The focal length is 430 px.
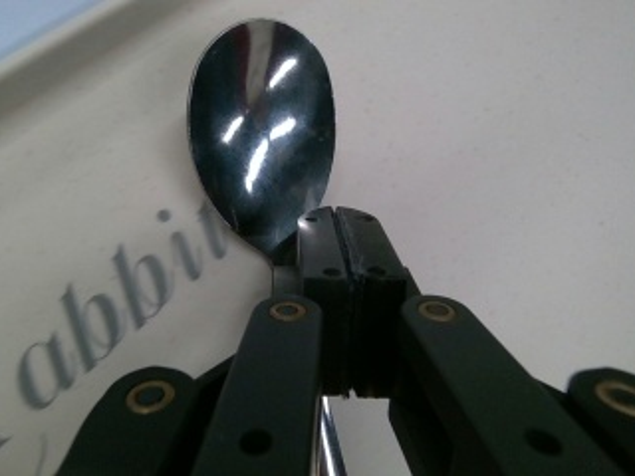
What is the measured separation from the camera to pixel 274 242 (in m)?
0.093

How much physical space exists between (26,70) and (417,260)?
0.340 ft

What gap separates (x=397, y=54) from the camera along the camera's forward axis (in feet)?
0.412

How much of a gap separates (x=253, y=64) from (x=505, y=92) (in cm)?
9.1

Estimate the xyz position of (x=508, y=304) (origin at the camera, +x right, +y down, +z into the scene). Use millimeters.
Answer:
(58, 20, 134)

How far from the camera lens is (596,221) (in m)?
0.150

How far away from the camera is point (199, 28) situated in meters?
0.104

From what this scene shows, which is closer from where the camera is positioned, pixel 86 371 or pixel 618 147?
pixel 86 371

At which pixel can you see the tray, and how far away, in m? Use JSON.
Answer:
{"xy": [566, 149], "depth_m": 0.148}

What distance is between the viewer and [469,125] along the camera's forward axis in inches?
5.25

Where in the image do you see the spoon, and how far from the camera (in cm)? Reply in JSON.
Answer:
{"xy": [260, 127], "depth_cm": 8.9}

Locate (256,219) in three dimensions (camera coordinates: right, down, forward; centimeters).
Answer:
(-1.3, -0.4, 9.1)

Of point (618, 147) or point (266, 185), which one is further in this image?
point (618, 147)

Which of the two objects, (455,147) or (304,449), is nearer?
(304,449)

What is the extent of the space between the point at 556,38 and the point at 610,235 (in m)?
0.069

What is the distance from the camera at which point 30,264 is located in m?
0.087

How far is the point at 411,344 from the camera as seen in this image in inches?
2.63

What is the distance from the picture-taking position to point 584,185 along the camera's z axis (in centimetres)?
15.0

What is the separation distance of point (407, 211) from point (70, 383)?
0.093 meters
